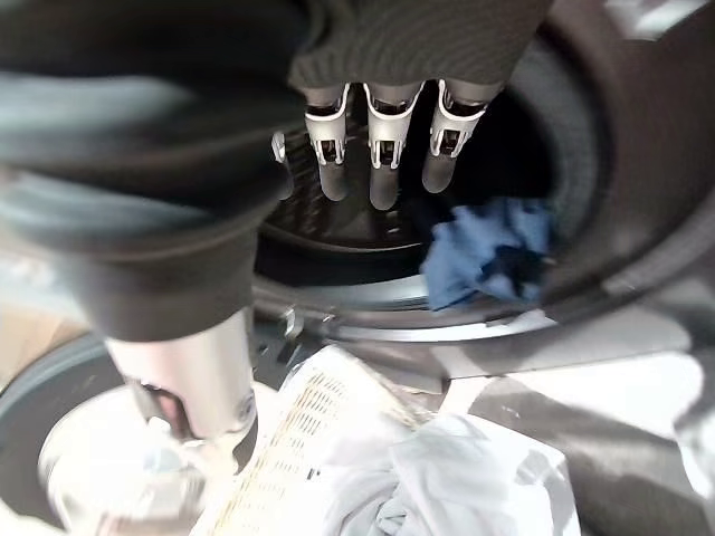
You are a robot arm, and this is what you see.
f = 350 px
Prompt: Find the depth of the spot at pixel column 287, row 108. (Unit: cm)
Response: I'd say 6.5 cm.

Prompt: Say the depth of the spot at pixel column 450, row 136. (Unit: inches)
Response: About 5.4 in.

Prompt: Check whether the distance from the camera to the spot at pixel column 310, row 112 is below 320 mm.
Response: Yep.

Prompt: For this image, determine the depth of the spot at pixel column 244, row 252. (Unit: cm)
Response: 7.9 cm from the camera.

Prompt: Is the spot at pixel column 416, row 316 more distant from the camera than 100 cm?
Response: Nope.

